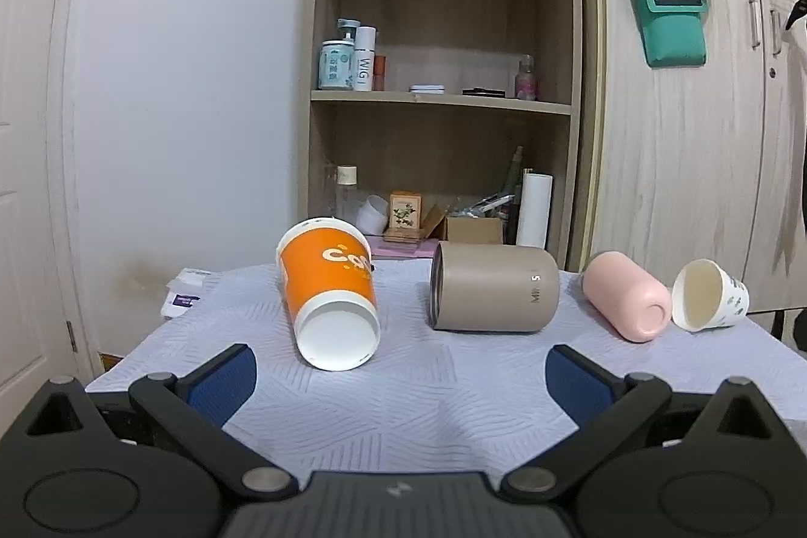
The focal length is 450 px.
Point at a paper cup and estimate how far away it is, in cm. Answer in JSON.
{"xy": [330, 305], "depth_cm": 30.1}
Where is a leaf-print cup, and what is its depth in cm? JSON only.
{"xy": [709, 293], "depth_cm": 37.0}
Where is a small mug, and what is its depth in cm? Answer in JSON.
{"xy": [624, 302], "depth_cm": 36.4}
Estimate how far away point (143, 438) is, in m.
0.08
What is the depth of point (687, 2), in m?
0.57
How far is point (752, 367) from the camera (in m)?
0.30
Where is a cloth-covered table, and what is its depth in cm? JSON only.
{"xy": [452, 403], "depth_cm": 28.0}
